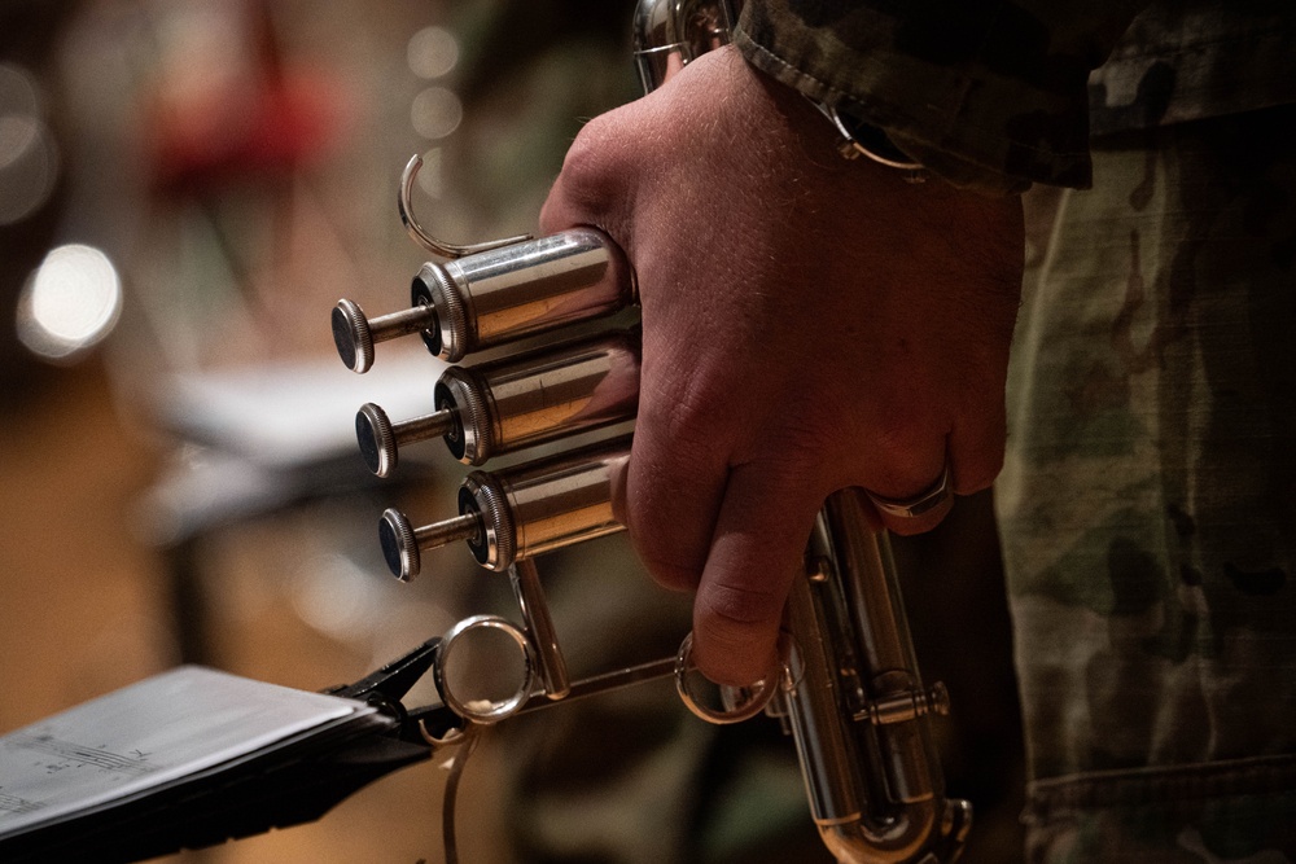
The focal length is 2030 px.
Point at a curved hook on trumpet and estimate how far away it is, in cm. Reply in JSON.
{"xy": [423, 232], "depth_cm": 50.1}
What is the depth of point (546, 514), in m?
0.491
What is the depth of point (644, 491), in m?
0.472
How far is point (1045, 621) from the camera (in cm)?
57.0
